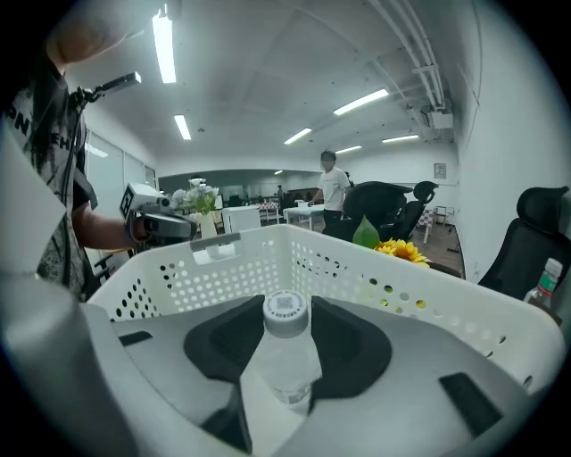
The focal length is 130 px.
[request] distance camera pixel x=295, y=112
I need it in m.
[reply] 3.423
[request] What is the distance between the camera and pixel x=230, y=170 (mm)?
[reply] 4734
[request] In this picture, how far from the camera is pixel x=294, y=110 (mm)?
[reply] 3325
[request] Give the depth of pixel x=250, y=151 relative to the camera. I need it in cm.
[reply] 476.8
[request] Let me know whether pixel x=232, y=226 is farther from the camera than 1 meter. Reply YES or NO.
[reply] NO
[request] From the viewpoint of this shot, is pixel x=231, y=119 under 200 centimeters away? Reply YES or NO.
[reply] NO
